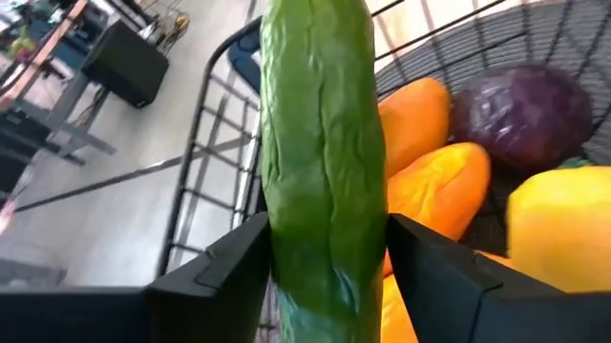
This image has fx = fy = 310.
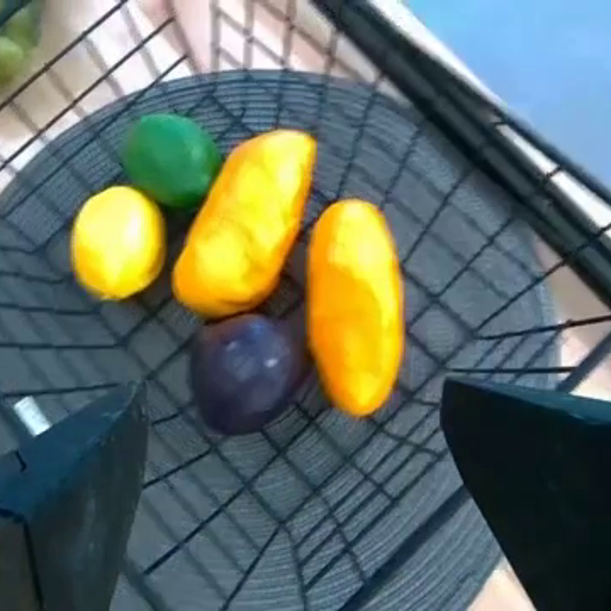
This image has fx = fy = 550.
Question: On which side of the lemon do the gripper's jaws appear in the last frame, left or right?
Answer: right

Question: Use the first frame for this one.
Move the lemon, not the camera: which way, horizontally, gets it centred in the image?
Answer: left

